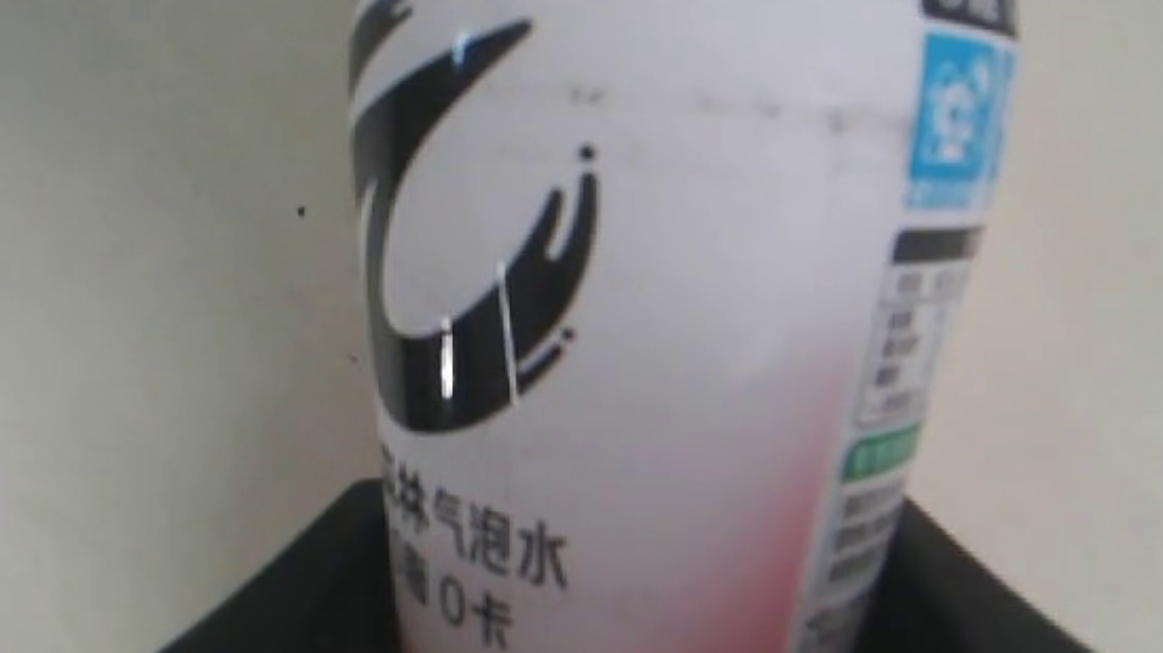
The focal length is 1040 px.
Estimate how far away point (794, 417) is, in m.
0.083
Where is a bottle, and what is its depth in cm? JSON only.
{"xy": [684, 53], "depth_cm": 7.6}
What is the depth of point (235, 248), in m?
0.155
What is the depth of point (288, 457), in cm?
15.9
